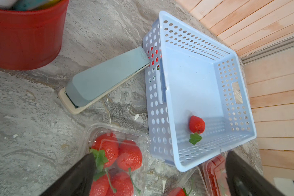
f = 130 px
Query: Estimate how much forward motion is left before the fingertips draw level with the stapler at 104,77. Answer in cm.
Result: 9.3
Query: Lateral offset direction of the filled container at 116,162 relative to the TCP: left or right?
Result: left
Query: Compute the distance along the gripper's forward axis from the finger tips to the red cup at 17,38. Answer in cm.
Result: 5.5
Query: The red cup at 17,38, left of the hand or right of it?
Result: left
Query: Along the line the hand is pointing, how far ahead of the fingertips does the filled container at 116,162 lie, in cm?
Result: 5.4
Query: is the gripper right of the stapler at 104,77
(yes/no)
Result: Yes
